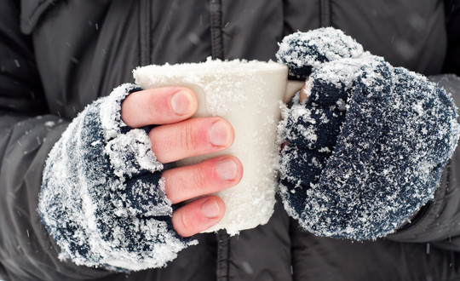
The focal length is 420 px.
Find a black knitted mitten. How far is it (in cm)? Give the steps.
Location: (361, 140)
Endpoints: (341, 31), (375, 237)
Size in the image = √((375 − 341)² + (237 − 31)²) = 209 px
True size ≈ 10.9 cm
Depth = focal length × true size ÷ size in the image = 420 × 10.9 ÷ 209 = 21.9 cm
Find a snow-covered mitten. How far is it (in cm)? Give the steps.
Location: (108, 193)
Endpoints: (86, 108), (127, 268)
Size in the image = √((127 − 86)² + (268 − 108)²) = 165 px
True size ≈ 9.4 cm
Depth = focal length × true size ÷ size in the image = 420 × 9.4 ÷ 165 = 23.9 cm
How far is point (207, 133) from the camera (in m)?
0.21
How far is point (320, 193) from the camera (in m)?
0.22
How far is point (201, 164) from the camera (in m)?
0.23
